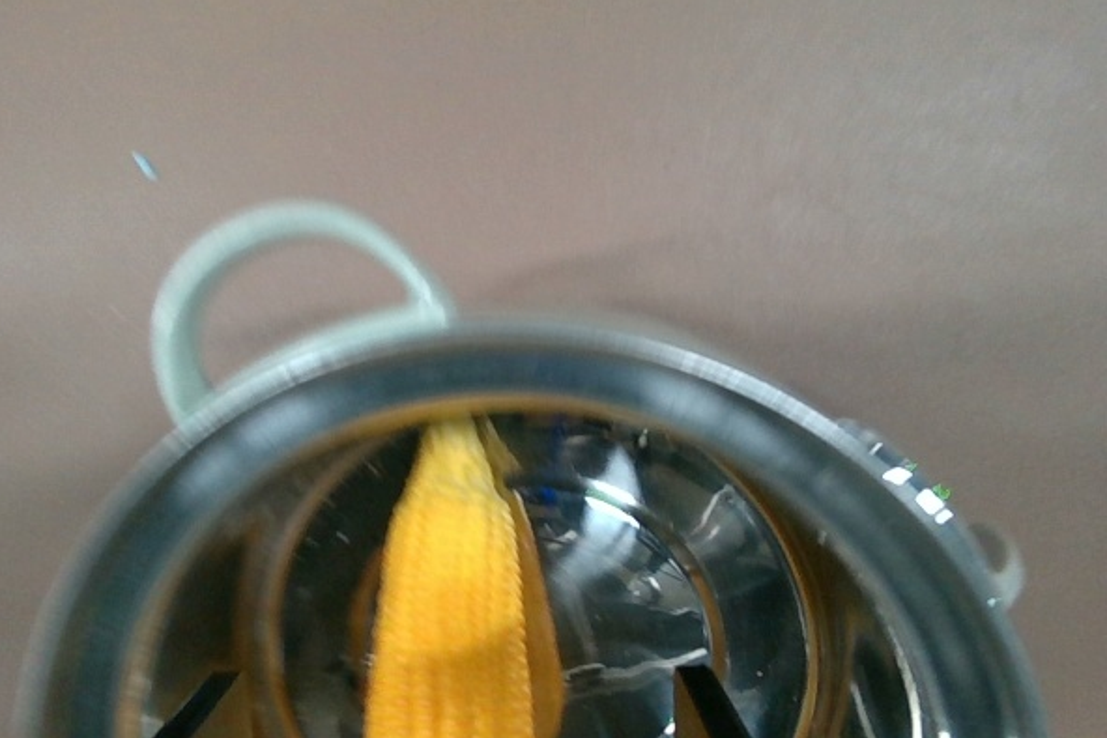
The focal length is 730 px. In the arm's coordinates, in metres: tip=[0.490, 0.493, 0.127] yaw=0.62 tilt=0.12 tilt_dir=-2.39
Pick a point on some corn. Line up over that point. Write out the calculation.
Corn: at (453, 709)
Going straight down, the gripper lands at: (474, 651)
Error right in the image ≈ -0.004 m
Error up in the image ≈ -0.013 m
Image right, in the arm's axes = (cos(yaw), sin(yaw)) = (cos(0.62), sin(0.62)) = (0.814, 0.581)
Image up, in the arm's axes = (-sin(yaw), cos(yaw)) = (-0.581, 0.814)
Move = error right × image right + error up × image up = -0.004 × (0.814, 0.581) + (-0.013) × (-0.581, 0.814) = (0.004, -0.013) m
Target = tip + move = (0.490, 0.493) + (0.004, -0.013) = (0.494, 0.480) m
Length of the move = √(0.004² + (-0.013)²) = 0.014 m
Lined up already (within 0.02 m)? 0.014 < 0.02, so yes
